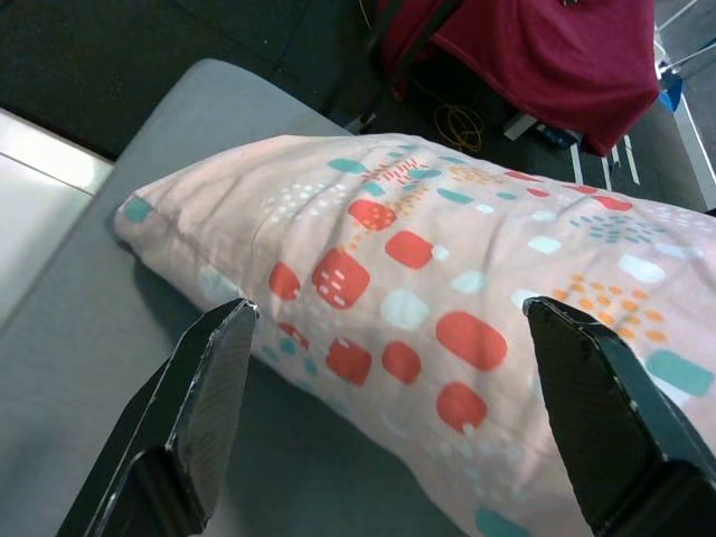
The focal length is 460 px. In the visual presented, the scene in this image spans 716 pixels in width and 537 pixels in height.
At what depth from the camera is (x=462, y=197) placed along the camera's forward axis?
320 millimetres

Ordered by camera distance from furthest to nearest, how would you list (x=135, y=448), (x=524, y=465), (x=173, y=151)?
(x=173, y=151) → (x=524, y=465) → (x=135, y=448)

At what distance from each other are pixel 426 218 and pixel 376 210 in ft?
0.11

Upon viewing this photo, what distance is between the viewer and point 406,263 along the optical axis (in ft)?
0.90

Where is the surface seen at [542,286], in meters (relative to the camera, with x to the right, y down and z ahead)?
(0.097, 0.012, 0.247)

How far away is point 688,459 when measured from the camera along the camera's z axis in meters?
0.06

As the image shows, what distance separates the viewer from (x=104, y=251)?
406 mm

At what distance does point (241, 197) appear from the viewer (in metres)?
0.34

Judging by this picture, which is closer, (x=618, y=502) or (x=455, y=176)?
(x=618, y=502)

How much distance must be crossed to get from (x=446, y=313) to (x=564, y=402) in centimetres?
15.5

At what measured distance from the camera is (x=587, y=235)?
0.28 m

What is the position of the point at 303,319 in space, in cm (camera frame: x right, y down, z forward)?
(-3.7, 3.4, 28.8)

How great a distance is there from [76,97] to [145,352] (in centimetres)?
75.2

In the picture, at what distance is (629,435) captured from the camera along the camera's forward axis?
7.3 cm

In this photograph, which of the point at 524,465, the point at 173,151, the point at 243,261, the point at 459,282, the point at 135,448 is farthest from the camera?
the point at 173,151

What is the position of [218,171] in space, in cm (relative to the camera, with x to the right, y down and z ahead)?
(-11.6, -7.6, 37.0)

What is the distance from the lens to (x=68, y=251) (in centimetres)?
39.4

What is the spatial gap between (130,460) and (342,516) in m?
0.38

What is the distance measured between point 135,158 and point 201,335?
17.43 inches

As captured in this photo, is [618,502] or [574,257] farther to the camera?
[574,257]

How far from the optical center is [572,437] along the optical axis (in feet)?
0.30

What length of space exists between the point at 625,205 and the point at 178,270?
33.5cm

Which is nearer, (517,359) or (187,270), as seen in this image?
(517,359)
